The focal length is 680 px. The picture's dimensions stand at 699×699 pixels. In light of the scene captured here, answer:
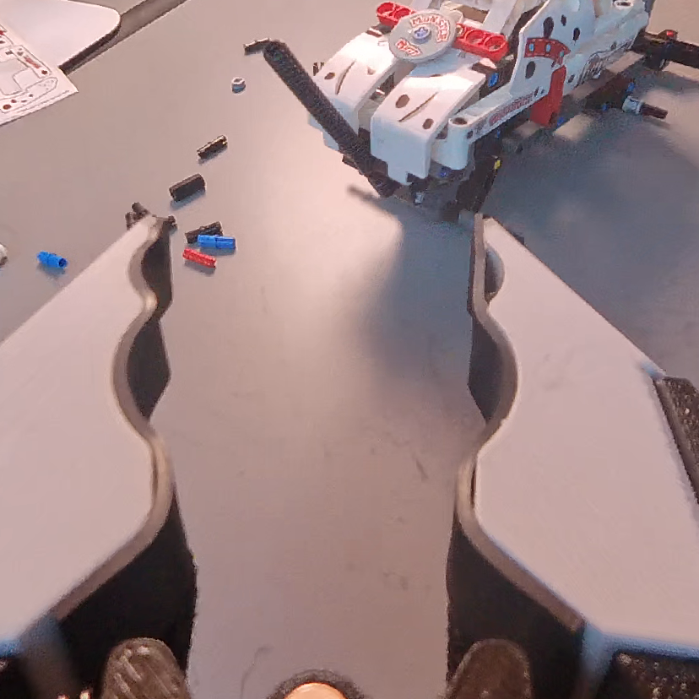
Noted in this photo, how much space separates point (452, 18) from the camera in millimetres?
227

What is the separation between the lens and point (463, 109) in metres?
0.22

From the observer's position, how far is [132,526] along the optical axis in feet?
0.24

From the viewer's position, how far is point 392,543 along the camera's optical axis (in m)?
0.20

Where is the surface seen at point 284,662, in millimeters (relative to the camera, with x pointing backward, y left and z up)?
(-186, 18, -81)

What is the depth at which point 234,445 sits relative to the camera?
0.23 metres

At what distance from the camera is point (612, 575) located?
0.231ft

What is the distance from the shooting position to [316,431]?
229 millimetres

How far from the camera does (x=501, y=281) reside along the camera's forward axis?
116 mm

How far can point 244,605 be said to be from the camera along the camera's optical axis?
196 mm
